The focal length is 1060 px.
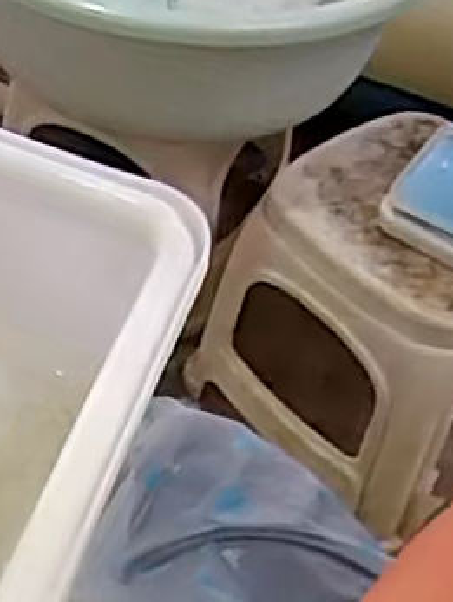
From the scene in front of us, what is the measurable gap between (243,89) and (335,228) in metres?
0.144

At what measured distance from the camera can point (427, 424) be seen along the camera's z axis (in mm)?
941

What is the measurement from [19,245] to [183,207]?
0.112 m

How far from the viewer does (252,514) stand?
0.522m

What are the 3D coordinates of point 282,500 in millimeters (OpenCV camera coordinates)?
(27, 100, 539)

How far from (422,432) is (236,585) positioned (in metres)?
0.472

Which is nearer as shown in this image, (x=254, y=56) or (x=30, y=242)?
(x=30, y=242)

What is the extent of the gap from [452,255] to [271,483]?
0.403 m

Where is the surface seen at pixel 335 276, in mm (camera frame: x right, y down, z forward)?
(90, -20, 892)

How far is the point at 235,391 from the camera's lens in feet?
3.369

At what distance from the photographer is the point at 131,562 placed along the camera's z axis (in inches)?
19.70

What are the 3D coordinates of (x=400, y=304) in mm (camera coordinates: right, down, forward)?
(139, 2, 872)

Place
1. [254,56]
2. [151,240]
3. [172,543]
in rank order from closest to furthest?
[172,543], [151,240], [254,56]

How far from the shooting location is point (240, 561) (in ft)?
1.674

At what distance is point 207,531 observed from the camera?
0.510 m

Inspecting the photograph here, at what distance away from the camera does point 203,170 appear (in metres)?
1.017

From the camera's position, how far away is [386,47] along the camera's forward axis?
3.894 feet

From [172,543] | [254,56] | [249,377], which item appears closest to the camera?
[172,543]

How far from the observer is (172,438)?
21.99 inches

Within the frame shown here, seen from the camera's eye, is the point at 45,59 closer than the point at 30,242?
No

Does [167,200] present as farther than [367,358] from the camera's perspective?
No

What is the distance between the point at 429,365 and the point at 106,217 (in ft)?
1.270

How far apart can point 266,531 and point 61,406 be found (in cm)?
21.8
